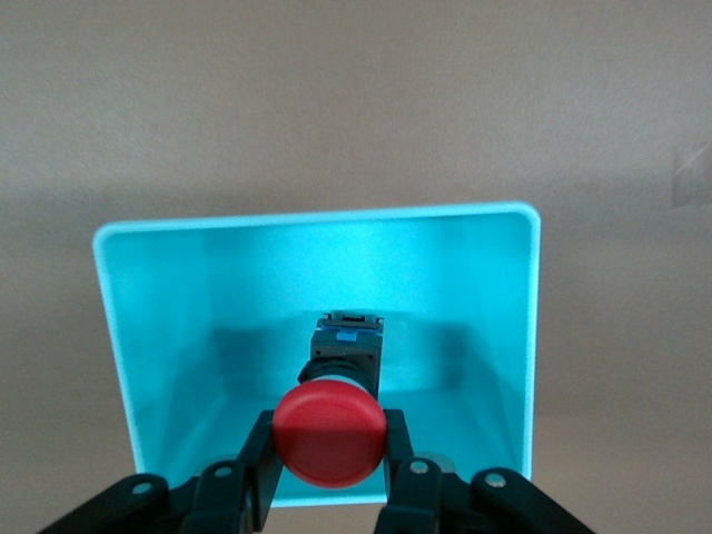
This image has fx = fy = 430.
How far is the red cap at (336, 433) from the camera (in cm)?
14.3
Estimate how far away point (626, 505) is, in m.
0.240
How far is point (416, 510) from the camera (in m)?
0.092
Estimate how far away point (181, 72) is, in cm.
19.0
